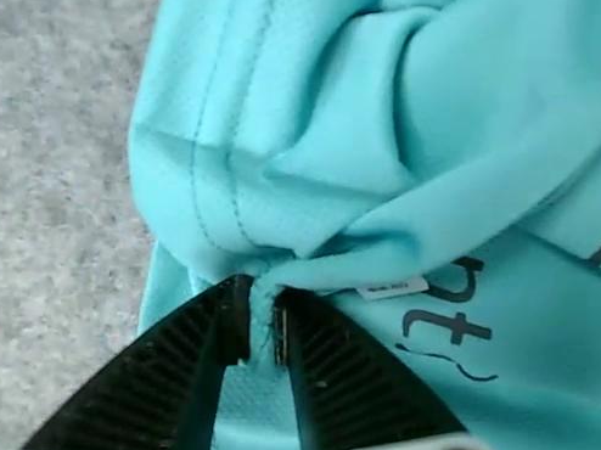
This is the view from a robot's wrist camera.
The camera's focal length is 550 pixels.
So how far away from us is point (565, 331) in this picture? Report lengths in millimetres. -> ~116mm.
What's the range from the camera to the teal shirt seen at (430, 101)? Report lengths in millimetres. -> ~106mm.
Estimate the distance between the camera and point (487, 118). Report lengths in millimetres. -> ~105mm.
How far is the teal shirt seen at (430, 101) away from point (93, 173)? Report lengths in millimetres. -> ~72mm.
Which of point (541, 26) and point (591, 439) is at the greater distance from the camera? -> Point (591, 439).
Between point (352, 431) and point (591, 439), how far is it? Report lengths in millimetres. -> ~65mm.
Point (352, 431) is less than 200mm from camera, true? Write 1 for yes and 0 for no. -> 1
